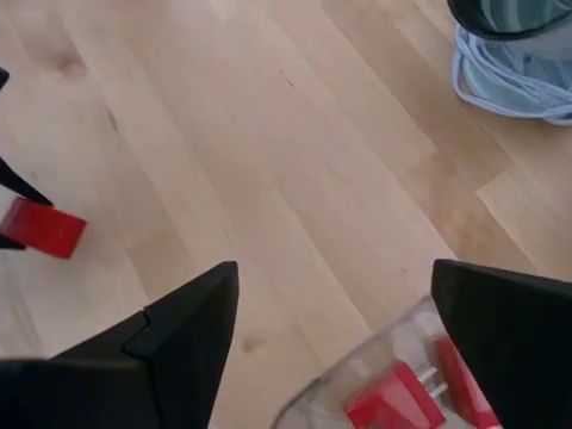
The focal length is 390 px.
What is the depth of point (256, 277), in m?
0.326
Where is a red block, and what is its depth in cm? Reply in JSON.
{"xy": [36, 225], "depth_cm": 31.5}
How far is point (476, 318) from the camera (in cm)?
8.5
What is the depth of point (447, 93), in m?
0.364
